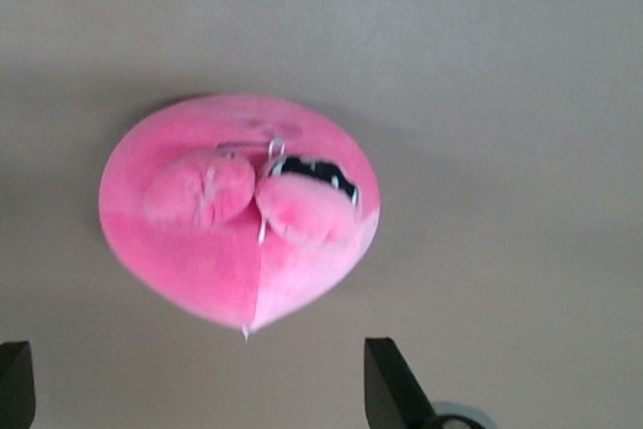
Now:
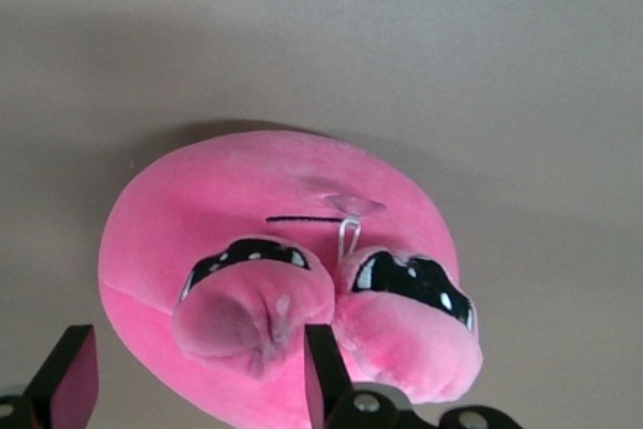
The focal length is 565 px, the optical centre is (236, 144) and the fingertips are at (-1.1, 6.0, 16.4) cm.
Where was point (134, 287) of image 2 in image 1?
[123, 205]
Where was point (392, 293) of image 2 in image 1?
[293, 174]
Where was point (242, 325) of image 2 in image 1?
[186, 192]
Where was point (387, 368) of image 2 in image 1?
[289, 222]
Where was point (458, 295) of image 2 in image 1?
[346, 181]
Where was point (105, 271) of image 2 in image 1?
[103, 200]
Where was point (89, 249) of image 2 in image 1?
[93, 197]
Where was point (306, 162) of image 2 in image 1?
[250, 110]
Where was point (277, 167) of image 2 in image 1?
[227, 114]
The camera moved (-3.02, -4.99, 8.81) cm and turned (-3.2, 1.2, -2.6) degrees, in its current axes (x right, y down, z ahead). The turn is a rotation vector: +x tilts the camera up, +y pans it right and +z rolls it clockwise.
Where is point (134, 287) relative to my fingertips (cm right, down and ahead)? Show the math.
Match in image 1: (123, 205)
Lens distortion: small
Without the rotation = (123, 205) rotated by (3.2, -1.2, 2.6) degrees = (109, 168)
Parallax in y = 168 - 287 = -119 px
Pixels from centre = 168 - 144 = 24 px
Depth = (focal length · move down - pixels from centre · move ahead) / parallax = (565 · (-4.99) - 24 · 8.81) / (-119) = (-2819.35 - 211.44) / (-119) = -3030.79 / (-119) = 25.5 cm
Right of the camera = (x - centre x) · depth / focal length = (134 - 236) · 25.5 / 565 = -4.6 cm
Down from the camera = (y - centre y) · depth / focal length = (287 - 144) · 25.5 / 565 = 6.5 cm
Offset = (right, down, depth) - fingertips = (-4.6, 6.5, 25.5) - (-1.1, 6.0, 16.4) = (-3.5, 0.5, 9.1) cm
Would closing now pinch that exact spot? no
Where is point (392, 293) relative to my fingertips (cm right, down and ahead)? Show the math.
Match in image 1: (293, 174)
Lens distortion: small
Without the rotation = (293, 174) rotated by (3.2, -1.2, 2.6) degrees = (280, 145)
Parallax in y = 145 - 293 = -148 px
Pixels from centre = 145 - 144 = 1 px
Depth = (focal length · move down - pixels from centre · move ahead) / parallax = (565 · (-4.99) - 1 · 8.81) / (-148) = (-2819.35 - 8.81) / (-148) = -2828.16 / (-148) = 19.1 cm
Right of the camera = (x - centre x) · depth / focal length = (392 - 236) · 19.1 / 565 = 5.3 cm
Down from the camera = (y - centre y) · depth / focal length = (293 - 144) · 19.1 / 565 = 5.0 cm
Offset = (right, down, depth) - fingertips = (5.3, 5.0, 19.1) - (-1.1, 6.0, 16.4) = (6.4, -1.0, 2.7) cm
Would closing now pinch that exact spot? no
